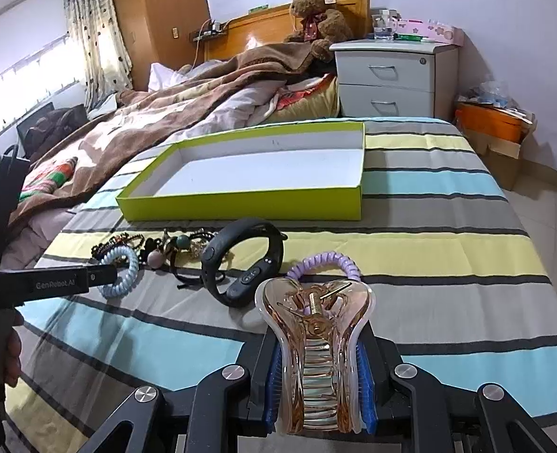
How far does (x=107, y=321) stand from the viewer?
207 millimetres

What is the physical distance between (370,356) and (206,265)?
0.377ft

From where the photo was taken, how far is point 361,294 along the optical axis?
0.367 feet

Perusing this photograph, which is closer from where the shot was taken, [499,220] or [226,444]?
[226,444]

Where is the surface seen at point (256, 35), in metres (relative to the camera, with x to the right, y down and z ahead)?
(-0.185, -1.267, 1.643)

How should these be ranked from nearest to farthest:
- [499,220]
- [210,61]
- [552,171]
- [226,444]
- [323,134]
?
[226,444] → [499,220] → [323,134] → [552,171] → [210,61]

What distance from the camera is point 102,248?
27.2 centimetres

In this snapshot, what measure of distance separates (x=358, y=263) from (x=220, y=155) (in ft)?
0.909

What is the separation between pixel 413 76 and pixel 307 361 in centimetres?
100.5

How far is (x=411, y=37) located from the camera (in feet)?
2.995

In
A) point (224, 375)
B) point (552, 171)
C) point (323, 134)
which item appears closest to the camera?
point (224, 375)

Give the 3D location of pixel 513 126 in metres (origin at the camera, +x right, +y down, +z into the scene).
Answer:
(0.888, -0.413, 0.809)

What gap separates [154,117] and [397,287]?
118.3 centimetres

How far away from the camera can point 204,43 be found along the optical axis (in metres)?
1.963

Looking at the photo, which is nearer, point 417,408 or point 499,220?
point 417,408

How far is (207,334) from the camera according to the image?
18.2 centimetres

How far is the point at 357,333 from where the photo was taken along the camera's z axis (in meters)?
0.094

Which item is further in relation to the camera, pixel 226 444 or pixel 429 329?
pixel 429 329

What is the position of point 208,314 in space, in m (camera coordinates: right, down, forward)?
(-0.050, 0.061, 0.195)

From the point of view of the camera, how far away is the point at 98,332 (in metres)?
0.200

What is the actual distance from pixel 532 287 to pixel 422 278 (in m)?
0.085

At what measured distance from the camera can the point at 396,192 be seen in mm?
258

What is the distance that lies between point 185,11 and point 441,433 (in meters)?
2.595
